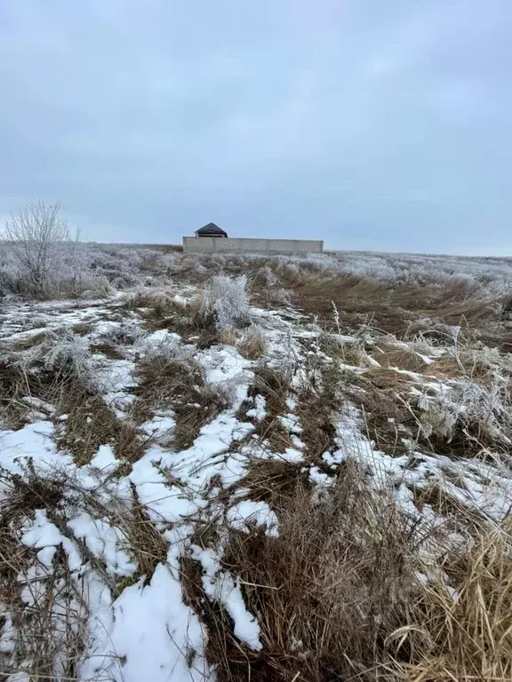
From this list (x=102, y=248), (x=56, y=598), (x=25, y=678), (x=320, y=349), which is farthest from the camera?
(x=102, y=248)

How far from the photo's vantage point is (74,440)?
2.07m

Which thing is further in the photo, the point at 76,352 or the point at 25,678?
the point at 76,352

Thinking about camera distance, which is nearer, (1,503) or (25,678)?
(25,678)

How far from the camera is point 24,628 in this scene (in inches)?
43.0

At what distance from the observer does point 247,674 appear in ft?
3.46

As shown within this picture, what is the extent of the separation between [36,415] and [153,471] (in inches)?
44.1

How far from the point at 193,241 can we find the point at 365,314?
24.1 metres

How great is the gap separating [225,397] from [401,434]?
141cm

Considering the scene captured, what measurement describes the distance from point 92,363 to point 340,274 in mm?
10049

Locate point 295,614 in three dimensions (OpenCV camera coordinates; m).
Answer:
(0.15, 1.02, 1.14)

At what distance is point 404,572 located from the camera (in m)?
1.16

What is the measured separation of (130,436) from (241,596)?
127 cm

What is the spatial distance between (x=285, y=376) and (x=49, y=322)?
365 centimetres

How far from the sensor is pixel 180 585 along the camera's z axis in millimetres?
1285

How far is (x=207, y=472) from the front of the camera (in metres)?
1.85

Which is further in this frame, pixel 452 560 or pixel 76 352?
pixel 76 352

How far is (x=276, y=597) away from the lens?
3.93 ft

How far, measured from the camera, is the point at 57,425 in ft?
7.22

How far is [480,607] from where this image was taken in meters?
0.99

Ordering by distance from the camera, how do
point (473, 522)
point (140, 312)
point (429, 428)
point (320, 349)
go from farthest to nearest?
point (140, 312)
point (320, 349)
point (429, 428)
point (473, 522)

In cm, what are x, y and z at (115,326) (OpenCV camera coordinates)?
(-203, -21, 440)

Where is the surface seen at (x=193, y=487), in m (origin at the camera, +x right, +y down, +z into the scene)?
(-0.36, 0.83, 1.74)
